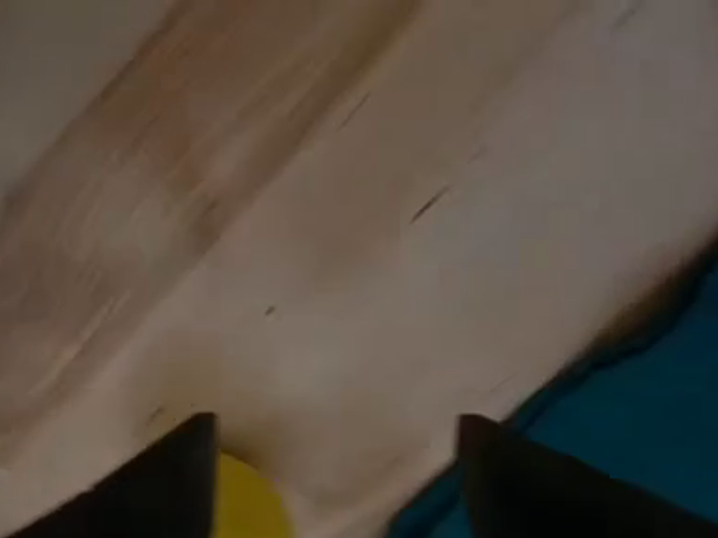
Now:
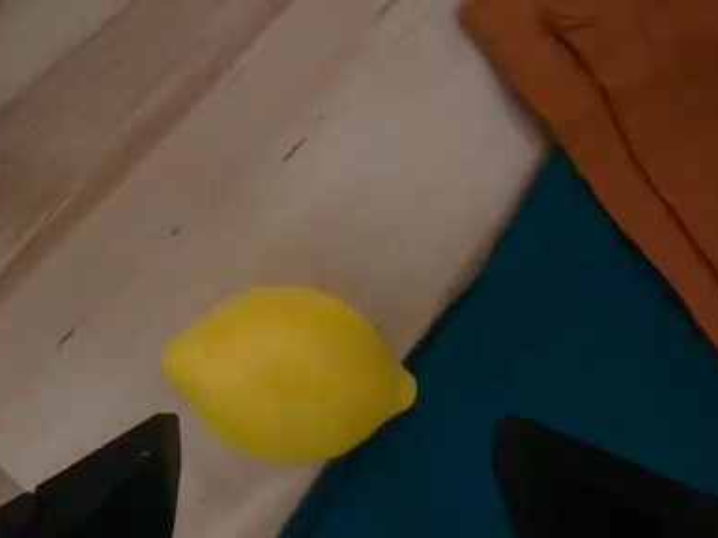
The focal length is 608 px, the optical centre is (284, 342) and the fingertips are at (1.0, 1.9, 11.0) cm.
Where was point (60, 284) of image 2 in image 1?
[141, 373]
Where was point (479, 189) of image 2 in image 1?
[683, 213]
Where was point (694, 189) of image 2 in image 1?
out of view
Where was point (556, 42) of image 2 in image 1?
out of view
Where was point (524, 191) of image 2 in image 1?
out of view
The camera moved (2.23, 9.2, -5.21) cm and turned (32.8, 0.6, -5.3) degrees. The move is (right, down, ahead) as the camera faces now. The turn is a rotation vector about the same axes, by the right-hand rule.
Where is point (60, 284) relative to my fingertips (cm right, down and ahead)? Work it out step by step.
Same point in image 1: (141, 373)
Lens distortion: small
Without the rotation = (141, 373) rotated by (-32.8, -0.6, 5.3) degrees = (80, 760)
Disparity in y = 760 - 284 = 476 px
Pixels from centre = 760 - 342 = 418 px
Depth = (focal length * move down - pixels from centre * move ahead) / disparity = (608 * 9.2 - 418 * (-5.21)) / 476 = (5593.6 - (-2177.78)) / 476 = 7771.38 / 476 = 16.3 cm
Right of the camera = (x - centre x) * depth / focal length = (60 - 284) * 16.3 / 608 = -6.0 cm
Down from the camera = (y - centre y) * depth / focal length = (284 - 342) * 16.3 / 608 = -1.6 cm
Offset = (right, down, depth) - fingertips = (-6.0, -1.6, 16.3) - (1.0, 1.9, 11.0) = (-7.0, -3.5, 5.3) cm
Between the fingers? no
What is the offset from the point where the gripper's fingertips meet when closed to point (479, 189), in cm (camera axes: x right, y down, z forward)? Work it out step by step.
Same point in image 1: (683, 213)
Lens distortion: small
Without the rotation = (683, 213) rotated by (-32.8, -0.6, 5.3) degrees = (693, 614)
Disparity in y = 614 - 189 = 425 px
Pixels from centre = 614 - 342 = 272 px
Depth = (focal length * move down - pixels from centre * move ahead) / disparity = (608 * 9.2 - 272 * (-5.21)) / 425 = (5593.6 - (-1417.12)) / 425 = 7010.72 / 425 = 16.5 cm
Right of the camera = (x - centre x) * depth / focal length = (479 - 284) * 16.5 / 608 = 5.3 cm
Down from the camera = (y - centre y) * depth / focal length = (189 - 342) * 16.5 / 608 = -4.2 cm
Offset = (right, down, depth) - fingertips = (5.3, -4.2, 16.5) - (1.0, 1.9, 11.0) = (4.3, -6.1, 5.5) cm
Between the fingers? no
